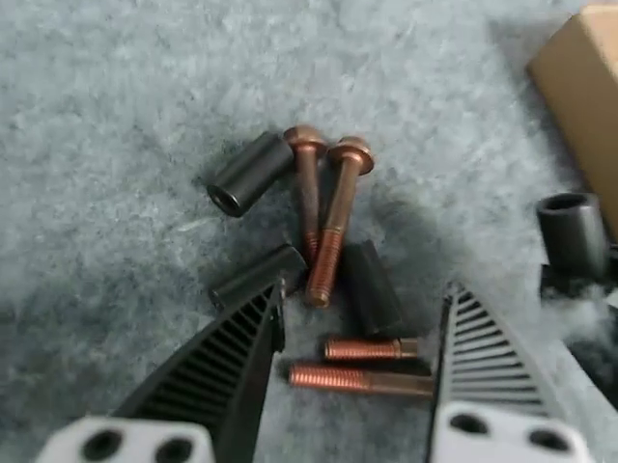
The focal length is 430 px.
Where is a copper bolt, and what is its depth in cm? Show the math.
Position in the image: (338, 349)
Edge pixels: (324, 350), (416, 348)
Size in pixels = √((416 - 324)² + (350 - 348)²) = 92 px
Real size ≈ 3.5 cm
Distance from the camera = focal length · real size / size in pixels = 430 · 3.5 / 92 = 16.4 cm
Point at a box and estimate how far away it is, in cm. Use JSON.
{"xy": [574, 69], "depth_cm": 22.3}
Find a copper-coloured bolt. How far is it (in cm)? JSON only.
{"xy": [352, 153], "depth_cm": 17.8}
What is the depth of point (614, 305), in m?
0.132
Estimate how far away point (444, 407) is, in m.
0.072
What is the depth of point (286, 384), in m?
0.152
